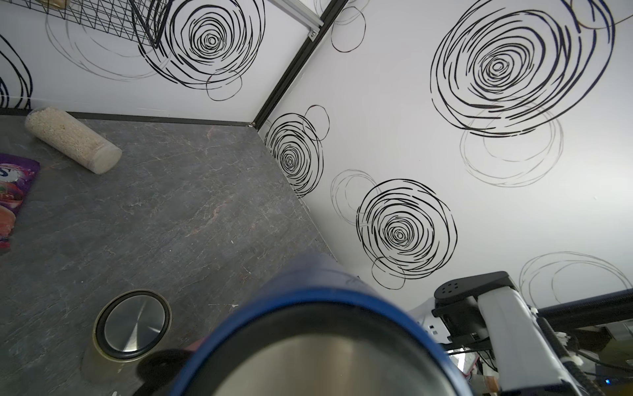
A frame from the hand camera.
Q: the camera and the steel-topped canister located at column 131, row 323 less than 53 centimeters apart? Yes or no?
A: Yes.
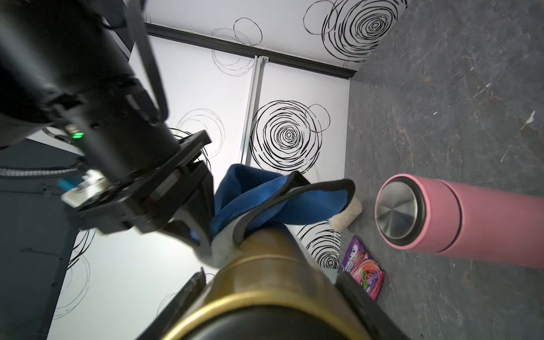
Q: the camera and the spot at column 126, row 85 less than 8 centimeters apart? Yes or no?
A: No.
